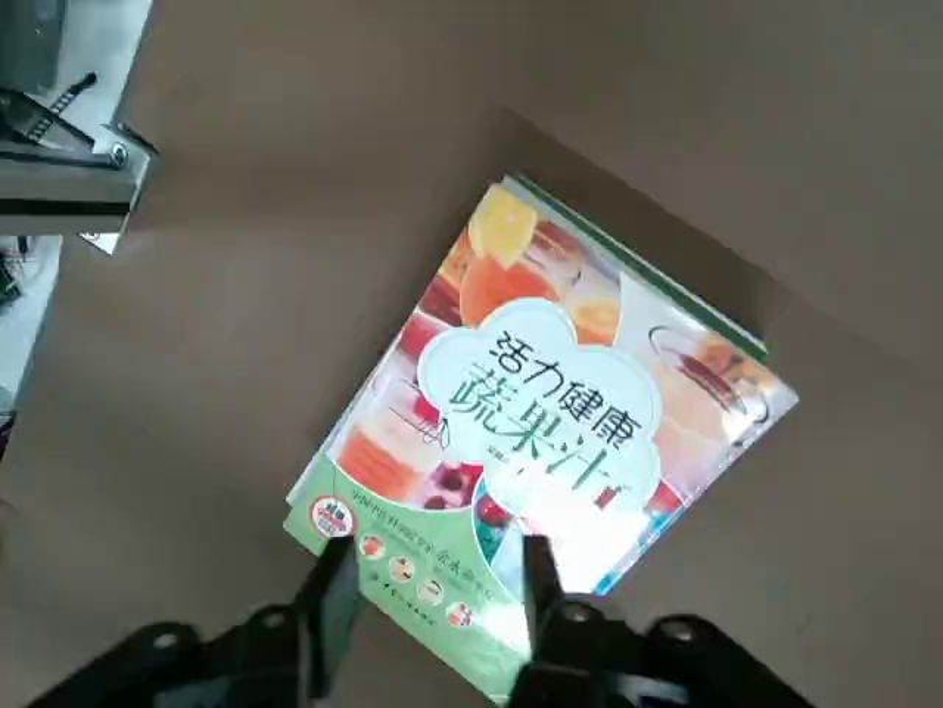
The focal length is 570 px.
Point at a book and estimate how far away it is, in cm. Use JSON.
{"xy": [557, 394], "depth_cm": 29.4}
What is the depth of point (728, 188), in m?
0.302
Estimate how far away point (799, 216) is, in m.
0.298
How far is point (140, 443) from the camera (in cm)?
43.2
